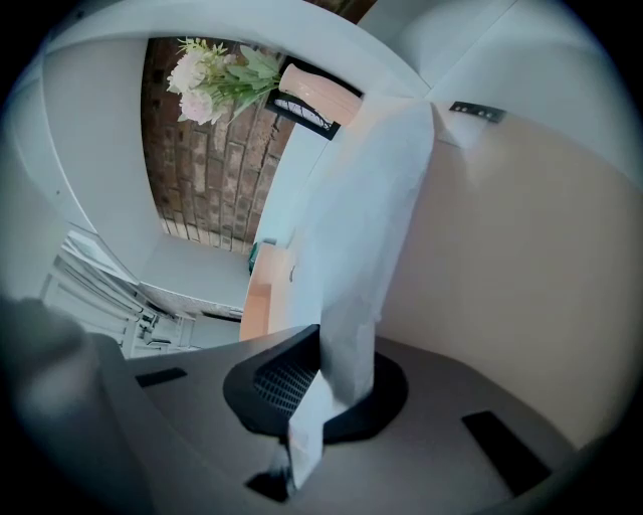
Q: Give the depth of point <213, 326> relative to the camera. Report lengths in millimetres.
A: 1965
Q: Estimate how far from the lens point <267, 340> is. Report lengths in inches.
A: 3
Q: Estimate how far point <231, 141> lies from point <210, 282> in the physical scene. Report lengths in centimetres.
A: 50
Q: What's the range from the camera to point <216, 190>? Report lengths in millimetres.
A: 450
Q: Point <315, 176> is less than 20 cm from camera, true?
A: No
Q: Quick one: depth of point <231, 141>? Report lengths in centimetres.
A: 33
